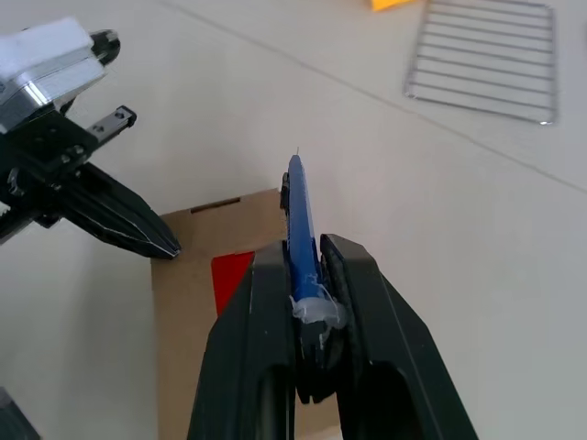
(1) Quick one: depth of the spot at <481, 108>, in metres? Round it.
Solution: 0.35 m
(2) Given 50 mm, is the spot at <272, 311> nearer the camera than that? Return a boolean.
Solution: false
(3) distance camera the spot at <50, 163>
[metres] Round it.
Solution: 0.18 m
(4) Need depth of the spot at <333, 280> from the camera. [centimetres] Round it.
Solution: 8 cm
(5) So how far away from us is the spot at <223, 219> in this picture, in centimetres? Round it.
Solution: 23 cm
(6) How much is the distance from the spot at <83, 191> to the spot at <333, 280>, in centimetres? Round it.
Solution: 17 cm
